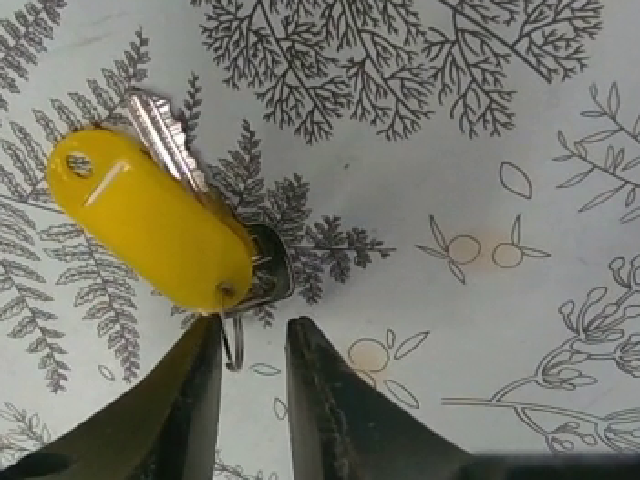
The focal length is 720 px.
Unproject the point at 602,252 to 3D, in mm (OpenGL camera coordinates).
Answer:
(57, -3, -149)

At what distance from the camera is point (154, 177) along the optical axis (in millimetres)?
140

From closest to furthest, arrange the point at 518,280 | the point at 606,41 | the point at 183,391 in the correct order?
the point at 183,391, the point at 606,41, the point at 518,280

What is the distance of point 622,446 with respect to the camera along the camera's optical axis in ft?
0.57

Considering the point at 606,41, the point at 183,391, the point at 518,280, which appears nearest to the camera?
the point at 183,391

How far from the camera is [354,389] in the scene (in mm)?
102

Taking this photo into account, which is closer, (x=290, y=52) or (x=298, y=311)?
(x=290, y=52)

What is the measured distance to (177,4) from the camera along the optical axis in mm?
126

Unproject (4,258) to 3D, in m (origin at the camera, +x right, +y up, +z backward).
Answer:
(-0.070, -0.004, -0.153)

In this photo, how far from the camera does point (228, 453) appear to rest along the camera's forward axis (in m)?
0.18

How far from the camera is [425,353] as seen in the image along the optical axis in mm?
163

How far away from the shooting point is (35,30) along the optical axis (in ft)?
0.42

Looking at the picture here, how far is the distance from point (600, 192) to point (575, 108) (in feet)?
0.06

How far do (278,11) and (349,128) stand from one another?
2.5 cm

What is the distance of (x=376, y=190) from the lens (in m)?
0.14

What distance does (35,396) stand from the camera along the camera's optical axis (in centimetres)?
17.3

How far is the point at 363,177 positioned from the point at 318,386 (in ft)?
0.17

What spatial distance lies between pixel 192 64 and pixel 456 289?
71 mm

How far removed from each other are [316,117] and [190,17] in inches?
1.16

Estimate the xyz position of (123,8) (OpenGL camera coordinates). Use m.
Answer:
(-0.036, 0.042, -0.126)

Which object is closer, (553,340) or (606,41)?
(606,41)

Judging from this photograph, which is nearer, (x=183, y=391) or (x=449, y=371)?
(x=183, y=391)

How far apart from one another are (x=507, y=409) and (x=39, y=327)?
111 millimetres
